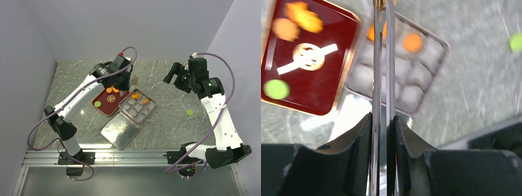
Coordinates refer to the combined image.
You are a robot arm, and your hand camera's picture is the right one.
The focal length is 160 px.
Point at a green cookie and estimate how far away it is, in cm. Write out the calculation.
Position in the image: (276, 88)
Edge pixels: (276, 79), (276, 99)
Span in the image = 99 − 79 = 20 px
Actual span ≈ 4.4 cm
Distance = focal length × actual span / span in the image = 160 × 4.4 / 20 = 35.2 cm
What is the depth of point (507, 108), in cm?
48.5
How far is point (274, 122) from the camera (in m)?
0.370
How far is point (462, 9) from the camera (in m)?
0.386
